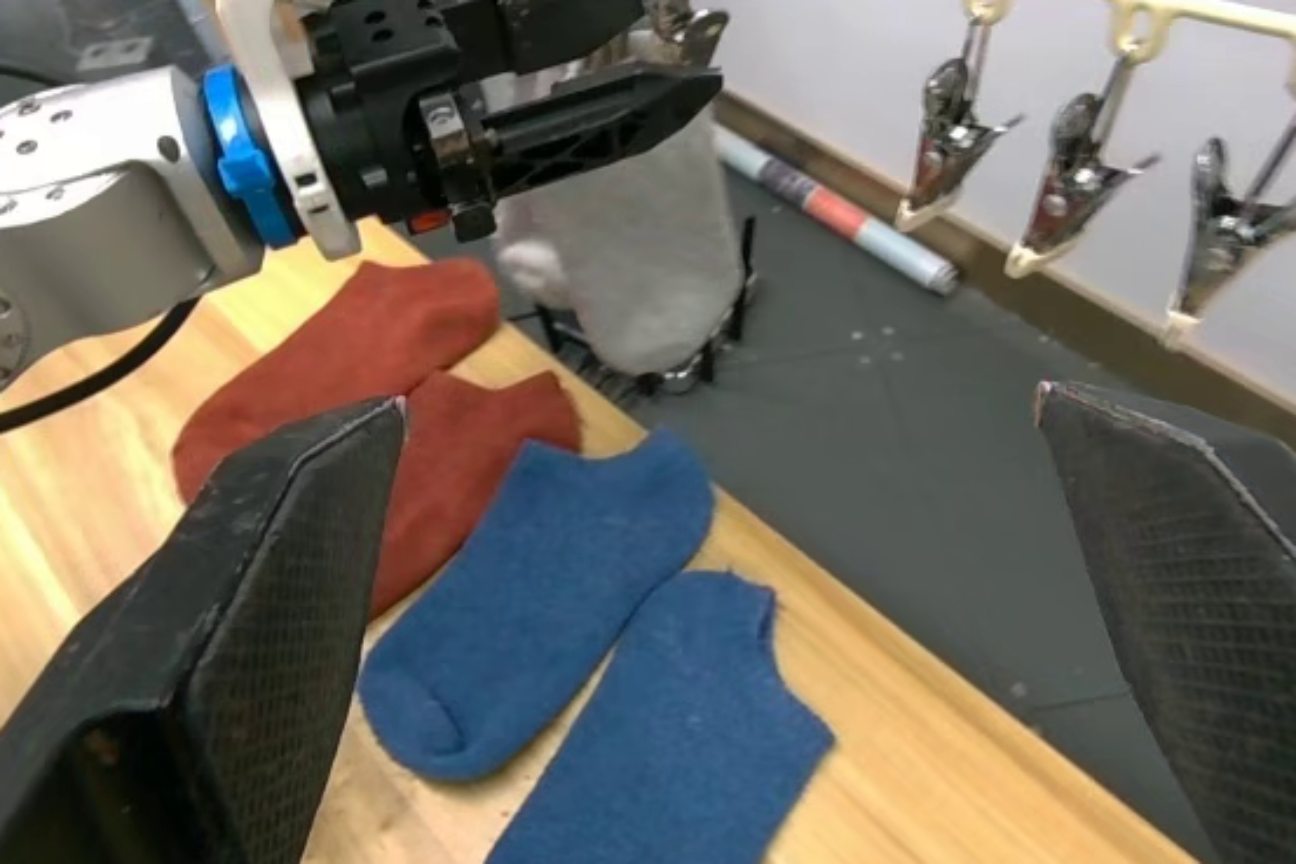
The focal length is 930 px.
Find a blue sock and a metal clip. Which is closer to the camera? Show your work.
Blue sock: at (580, 537), depth ≈ 39.4 cm
Metal clip: at (955, 139), depth ≈ 23.1 cm
Depths: 23.1 < 39.4
Answer: metal clip
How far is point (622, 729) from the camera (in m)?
0.342
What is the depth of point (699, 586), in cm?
37.9
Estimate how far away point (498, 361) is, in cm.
47.2
